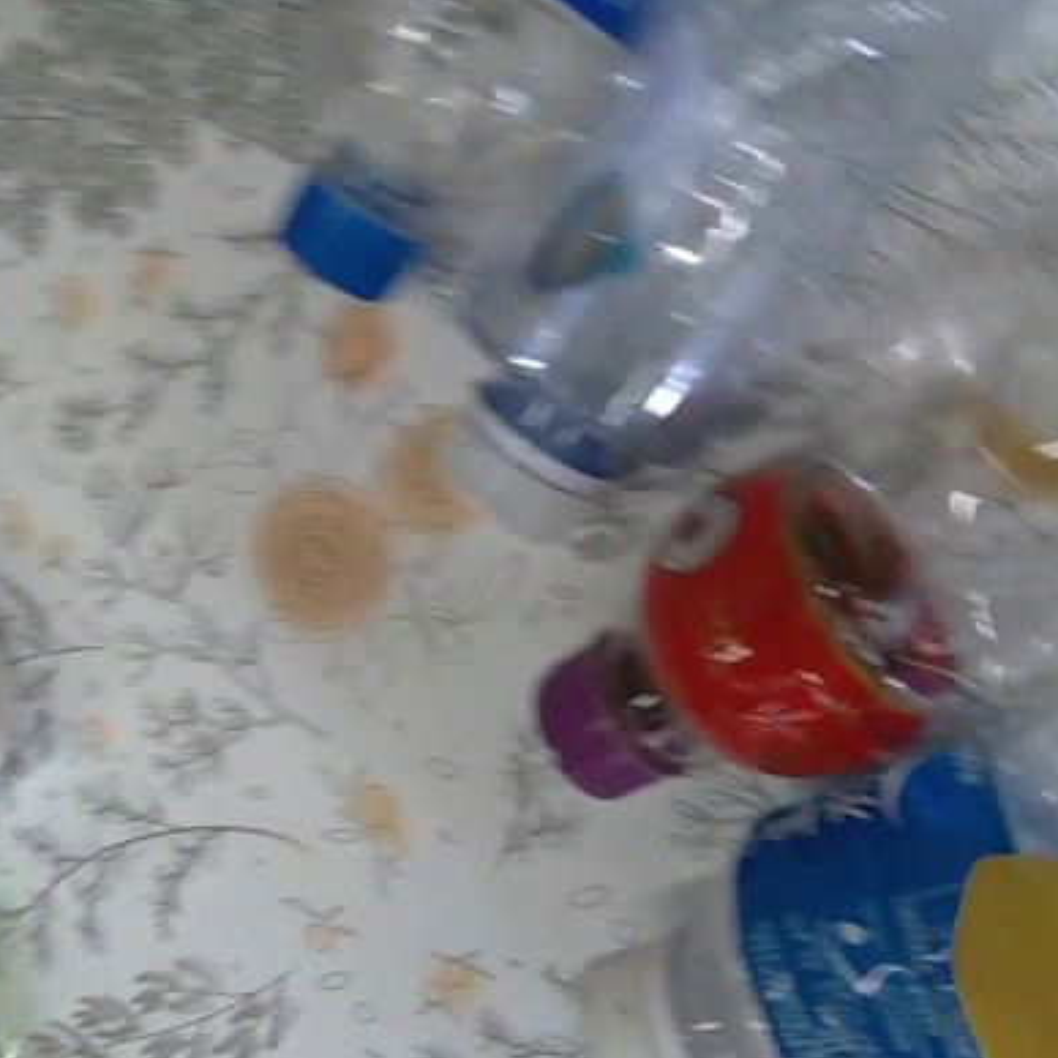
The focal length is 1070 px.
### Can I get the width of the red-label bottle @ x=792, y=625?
Roughly 51 millimetres.

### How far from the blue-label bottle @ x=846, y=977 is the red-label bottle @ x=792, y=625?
Roughly 56 millimetres.

